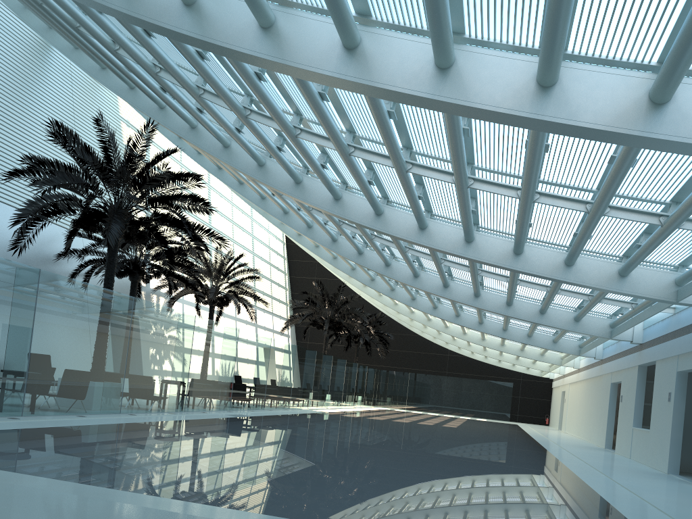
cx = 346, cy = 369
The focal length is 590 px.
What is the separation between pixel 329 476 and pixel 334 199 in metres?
6.70

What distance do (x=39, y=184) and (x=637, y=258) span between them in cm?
1133

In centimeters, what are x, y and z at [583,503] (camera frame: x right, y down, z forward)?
(311, 176, 772)

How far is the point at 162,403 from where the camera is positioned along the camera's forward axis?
1482cm

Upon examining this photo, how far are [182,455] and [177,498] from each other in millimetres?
2860

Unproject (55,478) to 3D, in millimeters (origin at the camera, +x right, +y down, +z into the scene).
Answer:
(-2794, 1056, 5672)

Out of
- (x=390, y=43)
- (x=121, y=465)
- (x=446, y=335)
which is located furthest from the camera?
(x=446, y=335)

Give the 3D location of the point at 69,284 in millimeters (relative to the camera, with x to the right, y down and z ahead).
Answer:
(-5276, -1611, 11260)

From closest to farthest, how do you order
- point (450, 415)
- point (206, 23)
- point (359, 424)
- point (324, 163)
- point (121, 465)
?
1. point (206, 23)
2. point (121, 465)
3. point (324, 163)
4. point (359, 424)
5. point (450, 415)

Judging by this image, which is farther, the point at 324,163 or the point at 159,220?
the point at 159,220

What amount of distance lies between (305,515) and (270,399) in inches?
666

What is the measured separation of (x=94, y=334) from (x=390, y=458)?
657 centimetres

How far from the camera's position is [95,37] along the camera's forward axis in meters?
9.86

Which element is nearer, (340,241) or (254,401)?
(340,241)

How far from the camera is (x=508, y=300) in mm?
16375

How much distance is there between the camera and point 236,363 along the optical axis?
1883 centimetres

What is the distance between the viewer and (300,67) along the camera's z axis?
19.4ft

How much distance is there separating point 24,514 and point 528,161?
6.32 meters

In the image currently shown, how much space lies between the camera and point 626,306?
13.7 m

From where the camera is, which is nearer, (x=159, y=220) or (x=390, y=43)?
(x=390, y=43)

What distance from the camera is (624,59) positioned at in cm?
522

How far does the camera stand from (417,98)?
5.64 meters

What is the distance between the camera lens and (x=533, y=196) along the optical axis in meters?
8.20
